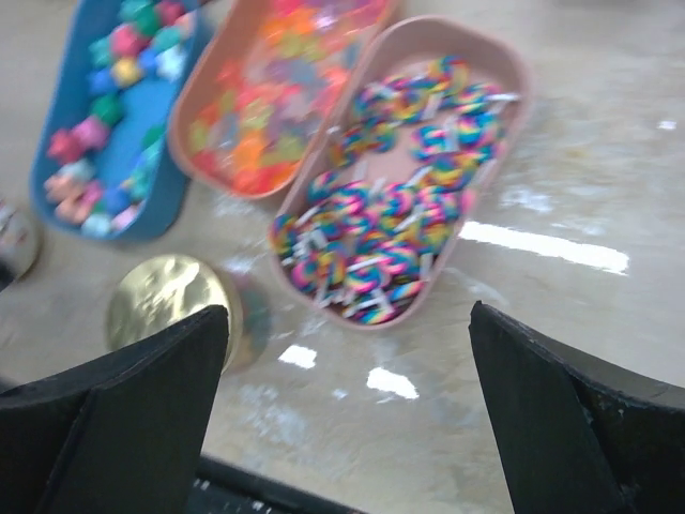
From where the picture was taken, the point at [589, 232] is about twenty-six centimetres away.
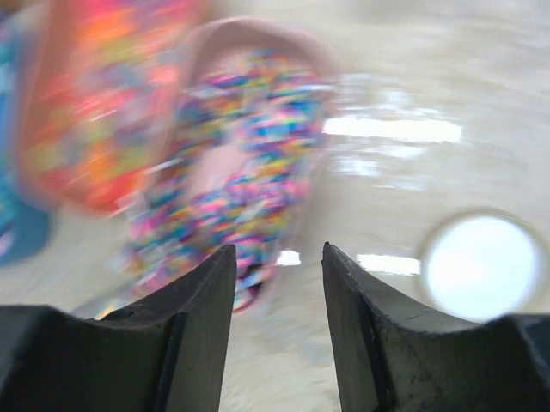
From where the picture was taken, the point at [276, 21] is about twenty-four centimetres away.
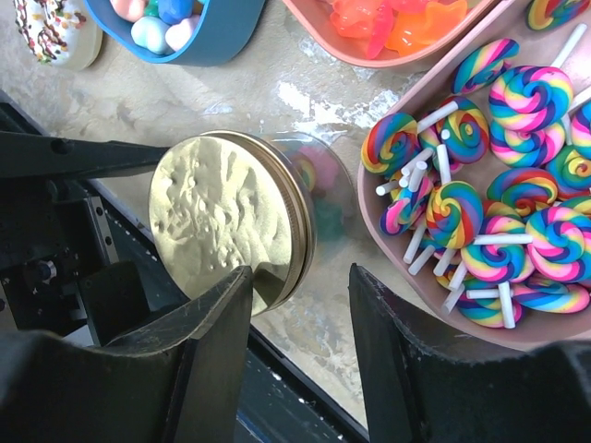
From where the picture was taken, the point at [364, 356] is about eleven centimetres away.
